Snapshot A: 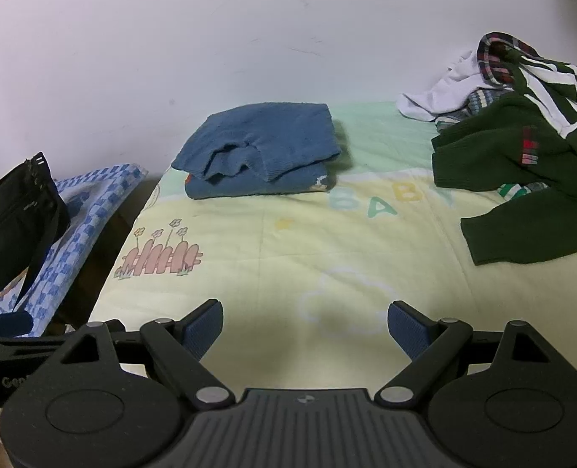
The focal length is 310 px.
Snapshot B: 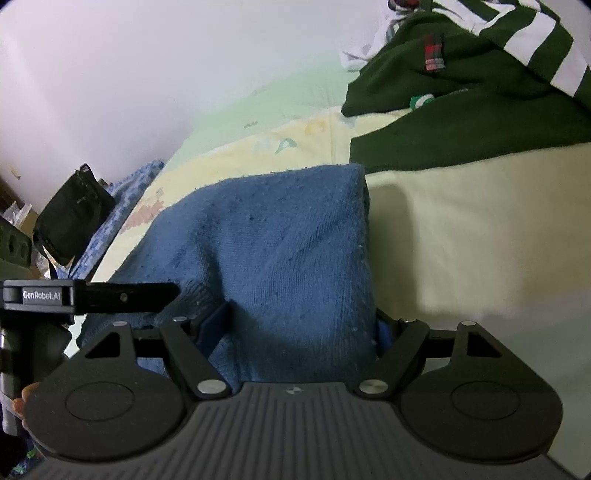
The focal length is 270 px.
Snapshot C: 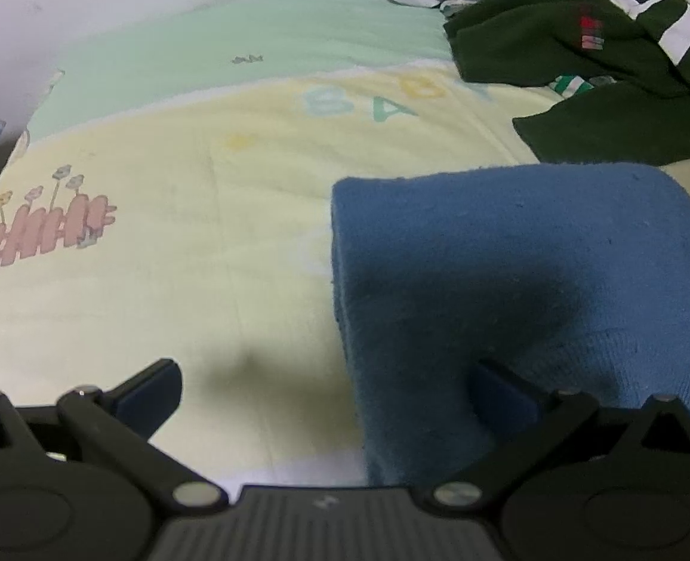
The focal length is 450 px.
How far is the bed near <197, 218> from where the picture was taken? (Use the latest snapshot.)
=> 266 millimetres.
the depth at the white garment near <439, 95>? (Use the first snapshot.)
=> 473 millimetres.
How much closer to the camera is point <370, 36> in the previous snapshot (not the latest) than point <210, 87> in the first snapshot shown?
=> 143 millimetres.
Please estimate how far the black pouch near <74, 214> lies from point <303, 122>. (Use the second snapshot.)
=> 588 millimetres.
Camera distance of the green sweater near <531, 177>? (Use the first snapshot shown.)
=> 312 millimetres.
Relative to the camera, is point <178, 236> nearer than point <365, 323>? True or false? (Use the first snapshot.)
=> False.
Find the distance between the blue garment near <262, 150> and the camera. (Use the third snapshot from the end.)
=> 397 millimetres.
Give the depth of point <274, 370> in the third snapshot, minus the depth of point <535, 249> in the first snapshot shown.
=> -58 millimetres.
